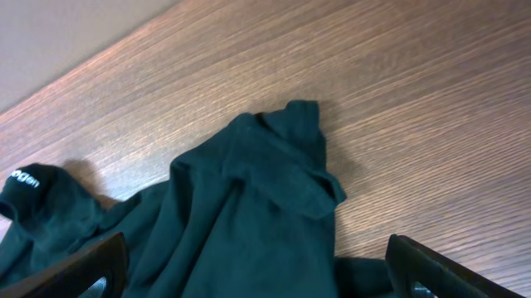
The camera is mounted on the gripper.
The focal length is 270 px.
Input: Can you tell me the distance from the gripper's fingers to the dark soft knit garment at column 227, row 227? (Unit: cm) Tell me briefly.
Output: The gap is 16.8 centimetres.
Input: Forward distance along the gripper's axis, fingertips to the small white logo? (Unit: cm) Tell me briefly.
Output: Looks like 17.2 centimetres.
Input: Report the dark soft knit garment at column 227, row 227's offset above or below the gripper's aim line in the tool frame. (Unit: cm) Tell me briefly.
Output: The gripper should go 10.2 centimetres down.
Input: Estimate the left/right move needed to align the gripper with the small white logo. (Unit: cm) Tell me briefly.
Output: Maybe 25.7 centimetres to the left.
